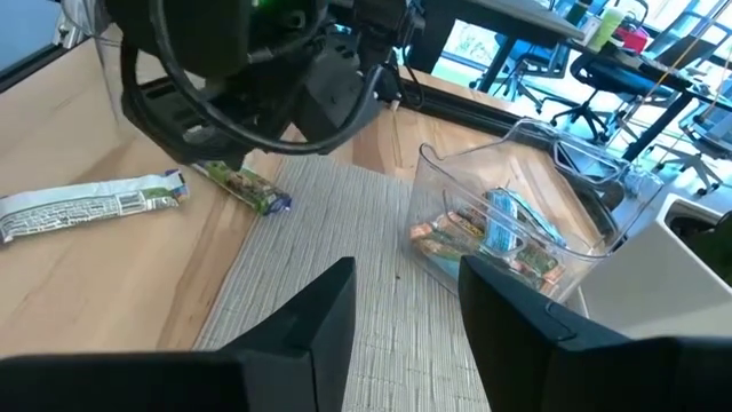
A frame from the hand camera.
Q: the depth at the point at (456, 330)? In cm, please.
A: 32.7 centimeters
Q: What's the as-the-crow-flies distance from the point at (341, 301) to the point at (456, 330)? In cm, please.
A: 27.3 centimeters
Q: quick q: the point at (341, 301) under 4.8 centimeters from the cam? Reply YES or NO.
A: NO
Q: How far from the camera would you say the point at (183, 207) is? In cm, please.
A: 32.7 centimeters
